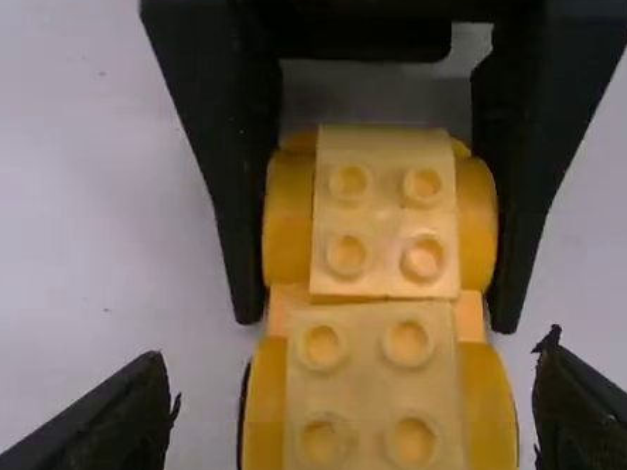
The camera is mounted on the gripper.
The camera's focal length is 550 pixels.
Q: Does the ray from the fingers go within 1.1 cm of the yellow curved block at (263, 409)? Return a boolean.
A: false
Q: How far do I shift left or right to line up with the pale yellow studded block at (377, 442) in cm? Digits only. Count right as positive.
A: 0.4
Q: Along the line the hand is pointing, how far ahead of the fingertips does the yellow curved block at (263, 409) lie in cm? Digits only.
A: 0.9
